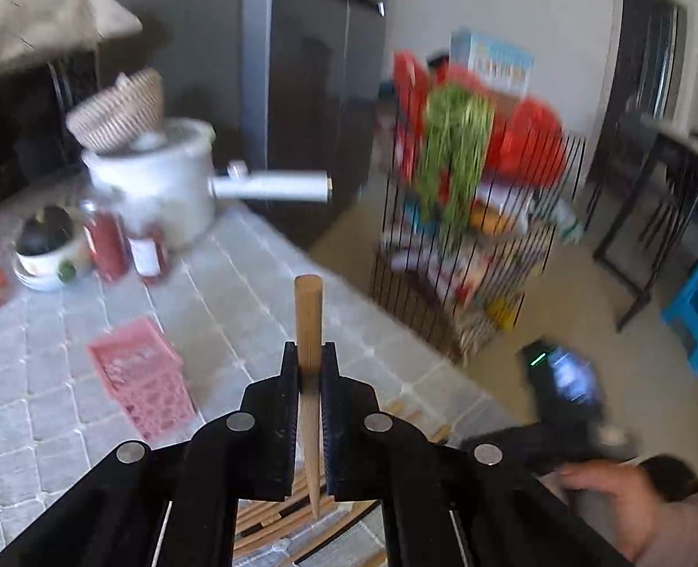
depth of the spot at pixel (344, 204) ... 134 cm
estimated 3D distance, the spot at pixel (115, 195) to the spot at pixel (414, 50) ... 268 cm
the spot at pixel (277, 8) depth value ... 51 cm
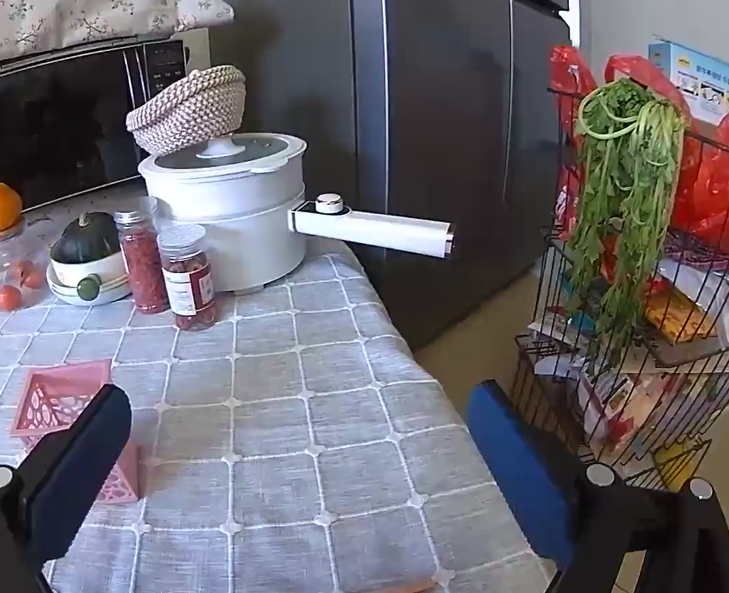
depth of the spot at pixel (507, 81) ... 79 cm
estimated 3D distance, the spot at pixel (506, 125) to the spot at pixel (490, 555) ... 84 cm
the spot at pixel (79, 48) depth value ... 47 cm
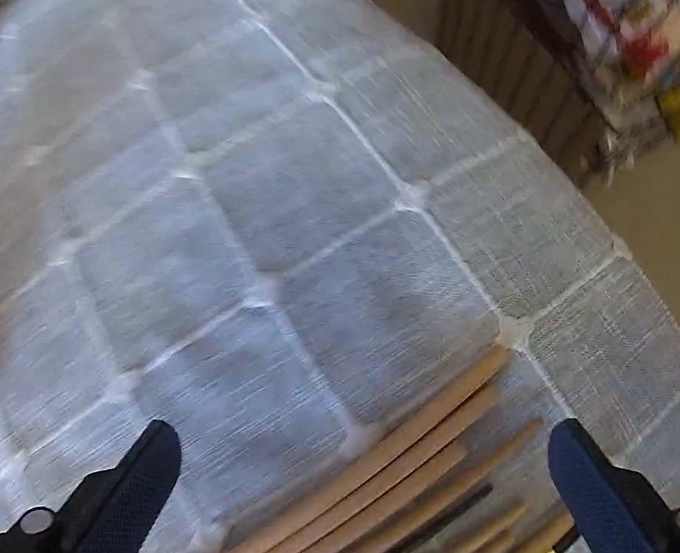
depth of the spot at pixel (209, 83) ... 21 cm
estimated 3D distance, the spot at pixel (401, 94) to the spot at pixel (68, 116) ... 18 cm
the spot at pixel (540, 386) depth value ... 16 cm
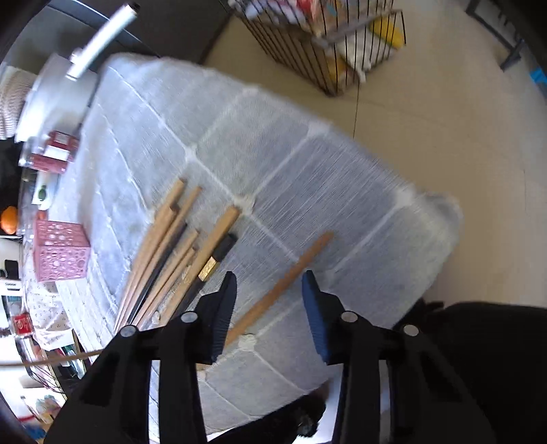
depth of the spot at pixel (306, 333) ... 12 cm
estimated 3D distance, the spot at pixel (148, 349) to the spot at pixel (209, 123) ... 16 cm
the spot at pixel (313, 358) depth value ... 12 cm
